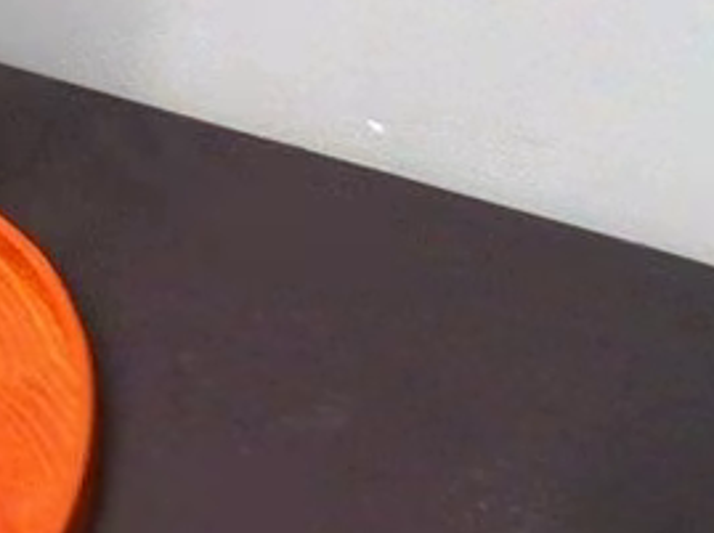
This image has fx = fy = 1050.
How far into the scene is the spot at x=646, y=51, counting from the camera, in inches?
About 15.0 in
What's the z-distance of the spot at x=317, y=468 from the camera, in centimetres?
About 29.2 cm
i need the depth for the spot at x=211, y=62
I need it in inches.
About 18.3 in
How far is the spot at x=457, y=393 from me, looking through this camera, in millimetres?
About 322 mm
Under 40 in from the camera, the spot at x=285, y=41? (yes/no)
Yes
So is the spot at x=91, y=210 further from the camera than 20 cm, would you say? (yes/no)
Yes
